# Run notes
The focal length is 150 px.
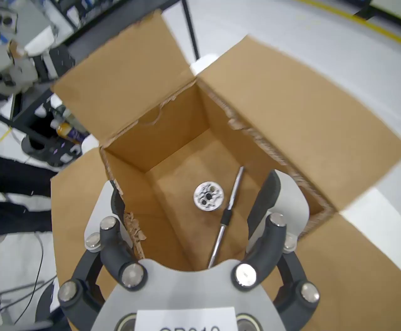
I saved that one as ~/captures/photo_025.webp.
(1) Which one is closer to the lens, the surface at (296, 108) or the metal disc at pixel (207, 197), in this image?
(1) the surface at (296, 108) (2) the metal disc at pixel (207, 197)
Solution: (1) the surface at (296, 108)
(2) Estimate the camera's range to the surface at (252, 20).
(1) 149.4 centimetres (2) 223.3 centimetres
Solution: (1) 149.4 centimetres
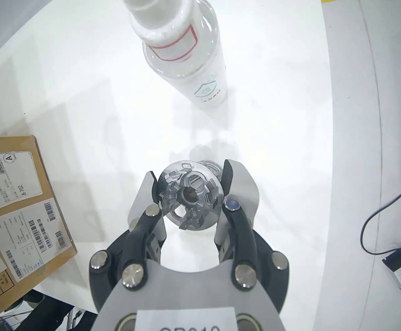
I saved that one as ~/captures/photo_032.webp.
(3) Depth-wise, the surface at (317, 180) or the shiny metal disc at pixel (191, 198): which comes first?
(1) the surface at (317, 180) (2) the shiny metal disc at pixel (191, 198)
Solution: (2) the shiny metal disc at pixel (191, 198)
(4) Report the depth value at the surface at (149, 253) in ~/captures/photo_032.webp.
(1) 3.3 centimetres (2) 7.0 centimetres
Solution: (2) 7.0 centimetres
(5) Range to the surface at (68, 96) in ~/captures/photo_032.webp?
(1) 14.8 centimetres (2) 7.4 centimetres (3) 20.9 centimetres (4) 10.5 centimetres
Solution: (3) 20.9 centimetres
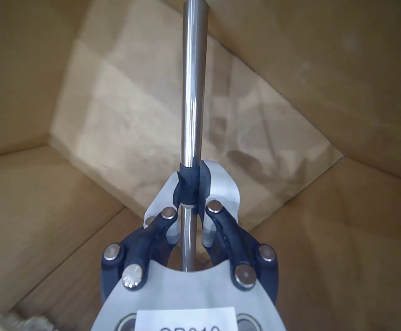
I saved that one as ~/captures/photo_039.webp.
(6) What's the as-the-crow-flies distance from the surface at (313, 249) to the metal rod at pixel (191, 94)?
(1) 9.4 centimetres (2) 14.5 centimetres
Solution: (2) 14.5 centimetres
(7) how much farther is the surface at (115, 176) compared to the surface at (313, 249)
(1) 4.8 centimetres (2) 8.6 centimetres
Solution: (2) 8.6 centimetres
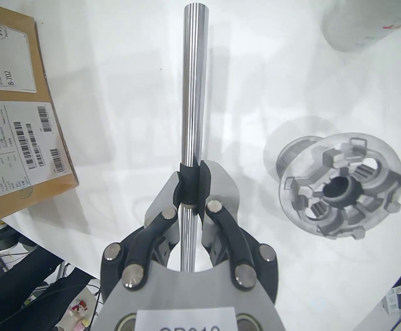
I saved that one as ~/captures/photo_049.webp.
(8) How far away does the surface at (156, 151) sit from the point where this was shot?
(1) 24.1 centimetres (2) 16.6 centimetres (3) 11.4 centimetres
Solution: (2) 16.6 centimetres
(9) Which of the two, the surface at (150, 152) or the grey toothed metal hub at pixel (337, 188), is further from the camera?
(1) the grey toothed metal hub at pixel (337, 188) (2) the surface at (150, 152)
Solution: (2) the surface at (150, 152)
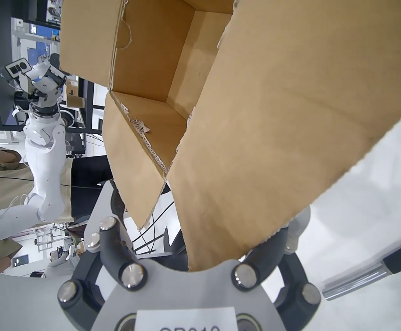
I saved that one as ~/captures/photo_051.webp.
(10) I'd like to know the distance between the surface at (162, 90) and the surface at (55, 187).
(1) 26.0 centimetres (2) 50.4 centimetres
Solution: (2) 50.4 centimetres
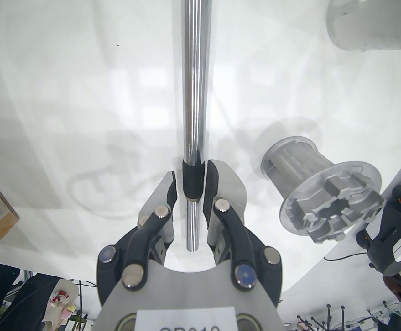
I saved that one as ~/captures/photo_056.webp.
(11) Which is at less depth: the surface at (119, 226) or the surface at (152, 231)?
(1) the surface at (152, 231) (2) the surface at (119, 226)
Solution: (1) the surface at (152, 231)
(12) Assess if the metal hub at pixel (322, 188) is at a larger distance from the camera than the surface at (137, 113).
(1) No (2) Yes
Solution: (1) No
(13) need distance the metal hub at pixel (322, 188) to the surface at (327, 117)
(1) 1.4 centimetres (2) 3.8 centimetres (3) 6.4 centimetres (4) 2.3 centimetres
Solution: (3) 6.4 centimetres
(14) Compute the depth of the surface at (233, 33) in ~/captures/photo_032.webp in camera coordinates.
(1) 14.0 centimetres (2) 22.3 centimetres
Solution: (1) 14.0 centimetres
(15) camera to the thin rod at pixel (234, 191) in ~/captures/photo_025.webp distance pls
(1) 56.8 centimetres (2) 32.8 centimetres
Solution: (2) 32.8 centimetres
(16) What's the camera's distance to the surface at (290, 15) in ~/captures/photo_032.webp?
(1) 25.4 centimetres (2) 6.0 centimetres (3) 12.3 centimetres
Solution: (3) 12.3 centimetres
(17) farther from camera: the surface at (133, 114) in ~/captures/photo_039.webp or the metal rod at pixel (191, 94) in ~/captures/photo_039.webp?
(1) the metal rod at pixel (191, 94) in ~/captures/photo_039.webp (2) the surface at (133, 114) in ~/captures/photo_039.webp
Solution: (2) the surface at (133, 114) in ~/captures/photo_039.webp
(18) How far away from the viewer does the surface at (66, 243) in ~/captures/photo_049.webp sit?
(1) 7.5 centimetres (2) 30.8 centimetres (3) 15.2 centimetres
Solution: (2) 30.8 centimetres
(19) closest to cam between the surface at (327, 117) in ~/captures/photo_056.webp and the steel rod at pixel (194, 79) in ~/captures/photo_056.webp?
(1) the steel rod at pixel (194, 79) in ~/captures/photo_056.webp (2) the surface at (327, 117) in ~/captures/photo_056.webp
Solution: (1) the steel rod at pixel (194, 79) in ~/captures/photo_056.webp
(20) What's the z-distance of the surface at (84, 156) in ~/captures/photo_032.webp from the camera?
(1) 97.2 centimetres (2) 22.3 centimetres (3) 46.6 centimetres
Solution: (2) 22.3 centimetres
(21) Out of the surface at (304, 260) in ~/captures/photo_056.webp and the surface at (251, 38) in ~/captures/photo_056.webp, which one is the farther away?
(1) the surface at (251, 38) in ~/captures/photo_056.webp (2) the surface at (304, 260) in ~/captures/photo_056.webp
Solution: (2) the surface at (304, 260) in ~/captures/photo_056.webp
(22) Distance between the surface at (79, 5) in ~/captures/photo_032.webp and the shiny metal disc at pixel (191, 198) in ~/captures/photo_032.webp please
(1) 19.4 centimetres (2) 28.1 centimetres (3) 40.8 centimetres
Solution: (2) 28.1 centimetres
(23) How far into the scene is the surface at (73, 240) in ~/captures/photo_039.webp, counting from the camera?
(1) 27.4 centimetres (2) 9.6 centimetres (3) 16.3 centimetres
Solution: (3) 16.3 centimetres
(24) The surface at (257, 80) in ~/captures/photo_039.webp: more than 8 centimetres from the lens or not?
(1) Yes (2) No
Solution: (1) Yes
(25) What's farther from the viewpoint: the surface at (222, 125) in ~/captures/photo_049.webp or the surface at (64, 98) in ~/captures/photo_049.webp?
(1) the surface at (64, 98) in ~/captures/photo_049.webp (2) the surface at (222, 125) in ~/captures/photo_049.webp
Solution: (1) the surface at (64, 98) in ~/captures/photo_049.webp
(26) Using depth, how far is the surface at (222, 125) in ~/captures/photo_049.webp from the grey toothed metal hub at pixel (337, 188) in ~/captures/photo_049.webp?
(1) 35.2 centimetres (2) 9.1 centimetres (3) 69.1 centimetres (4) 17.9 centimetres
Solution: (2) 9.1 centimetres
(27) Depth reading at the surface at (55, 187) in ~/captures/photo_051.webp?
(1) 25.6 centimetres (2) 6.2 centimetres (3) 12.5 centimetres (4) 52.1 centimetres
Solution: (4) 52.1 centimetres
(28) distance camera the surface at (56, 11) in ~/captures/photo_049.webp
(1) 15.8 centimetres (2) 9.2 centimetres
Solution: (1) 15.8 centimetres
